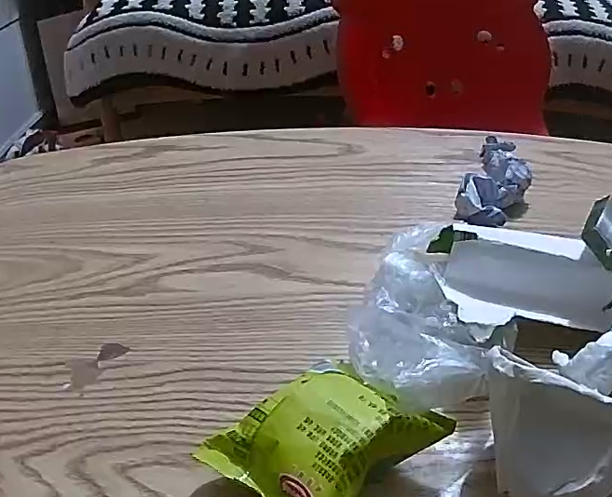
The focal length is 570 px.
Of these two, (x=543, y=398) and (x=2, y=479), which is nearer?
(x=543, y=398)

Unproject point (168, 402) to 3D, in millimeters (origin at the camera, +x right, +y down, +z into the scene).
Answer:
(-72, 77, 280)

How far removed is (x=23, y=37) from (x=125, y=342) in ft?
5.19

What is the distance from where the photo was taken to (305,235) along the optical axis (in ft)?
1.28

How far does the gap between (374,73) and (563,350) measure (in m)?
0.54

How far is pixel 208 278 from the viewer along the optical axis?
1.180ft

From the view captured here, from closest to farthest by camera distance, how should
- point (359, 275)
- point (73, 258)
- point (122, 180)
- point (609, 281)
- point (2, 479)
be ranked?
point (2, 479) → point (609, 281) → point (359, 275) → point (73, 258) → point (122, 180)

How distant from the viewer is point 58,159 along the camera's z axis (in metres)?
0.53

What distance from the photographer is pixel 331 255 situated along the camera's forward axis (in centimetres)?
37.0

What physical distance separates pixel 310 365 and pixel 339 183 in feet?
0.62

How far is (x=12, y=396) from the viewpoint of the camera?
11.36 inches

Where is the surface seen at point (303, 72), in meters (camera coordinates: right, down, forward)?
(-0.009, -0.330, 1.032)

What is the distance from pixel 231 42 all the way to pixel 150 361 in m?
0.83

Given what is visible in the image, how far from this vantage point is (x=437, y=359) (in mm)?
231

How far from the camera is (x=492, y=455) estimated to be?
24.1 centimetres

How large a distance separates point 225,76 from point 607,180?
30.56 inches

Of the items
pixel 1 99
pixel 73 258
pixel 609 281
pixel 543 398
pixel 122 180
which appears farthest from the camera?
pixel 1 99

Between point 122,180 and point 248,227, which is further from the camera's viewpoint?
point 122,180

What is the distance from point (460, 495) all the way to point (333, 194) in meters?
0.26

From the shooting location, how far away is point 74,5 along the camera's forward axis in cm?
153.6

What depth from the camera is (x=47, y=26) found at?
152.2 cm

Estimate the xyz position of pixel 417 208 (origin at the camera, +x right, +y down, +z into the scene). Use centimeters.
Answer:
(8.0, -3.0, 41.0)

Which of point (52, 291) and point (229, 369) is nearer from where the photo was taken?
point (229, 369)
